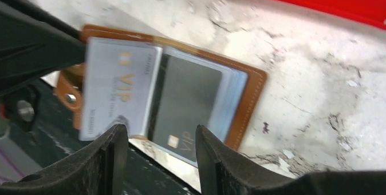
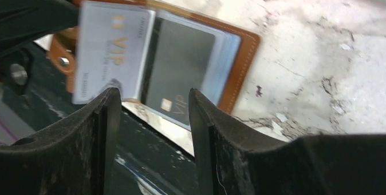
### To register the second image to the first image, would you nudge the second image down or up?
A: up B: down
B

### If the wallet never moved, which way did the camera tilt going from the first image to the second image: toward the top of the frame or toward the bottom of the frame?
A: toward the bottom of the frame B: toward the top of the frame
A

